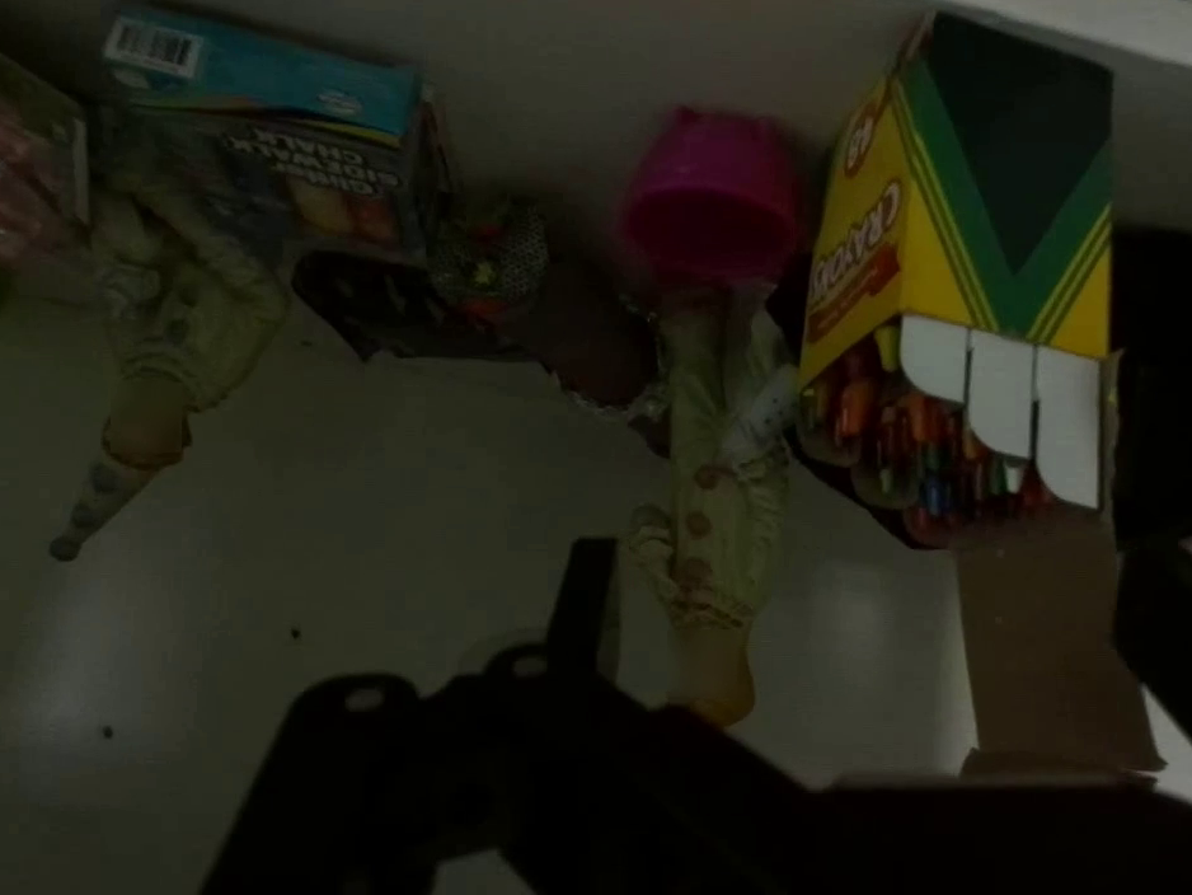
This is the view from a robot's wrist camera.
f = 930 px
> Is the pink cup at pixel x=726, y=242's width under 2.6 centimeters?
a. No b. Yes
a
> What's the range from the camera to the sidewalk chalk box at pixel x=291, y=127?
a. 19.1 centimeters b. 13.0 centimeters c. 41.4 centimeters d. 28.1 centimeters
d
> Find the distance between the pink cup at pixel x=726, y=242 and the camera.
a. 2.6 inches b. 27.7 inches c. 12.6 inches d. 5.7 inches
c
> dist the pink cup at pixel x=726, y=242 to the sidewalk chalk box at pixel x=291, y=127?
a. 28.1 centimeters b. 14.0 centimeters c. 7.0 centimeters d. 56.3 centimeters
b
